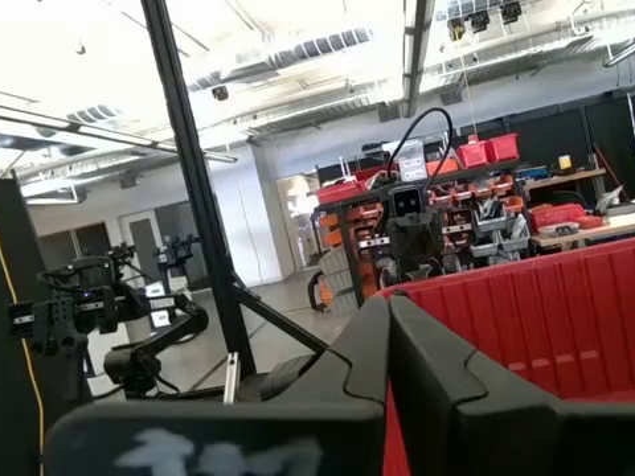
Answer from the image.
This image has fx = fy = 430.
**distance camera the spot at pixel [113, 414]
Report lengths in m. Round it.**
0.03 m

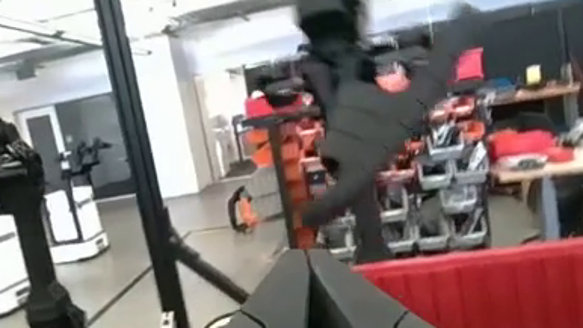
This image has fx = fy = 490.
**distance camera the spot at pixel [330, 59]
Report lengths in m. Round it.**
0.52 m

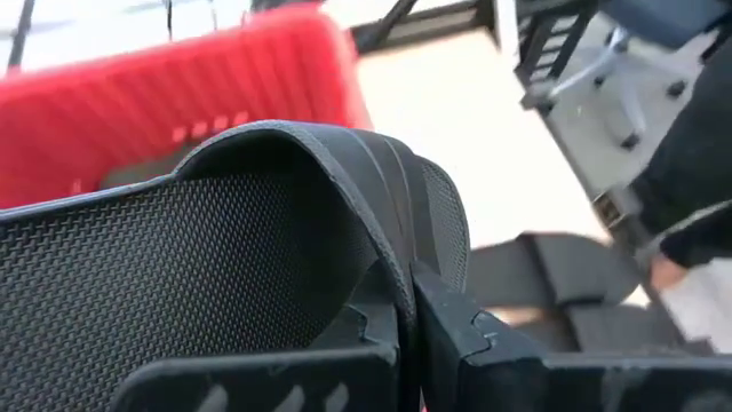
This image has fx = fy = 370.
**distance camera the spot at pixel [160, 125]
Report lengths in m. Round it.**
0.55 m

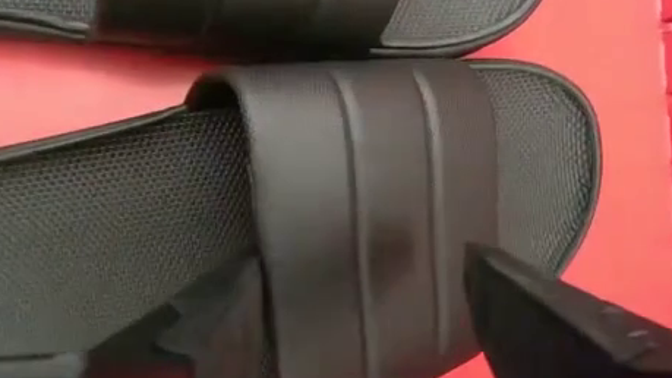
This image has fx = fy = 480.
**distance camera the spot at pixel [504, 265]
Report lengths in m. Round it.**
0.09 m

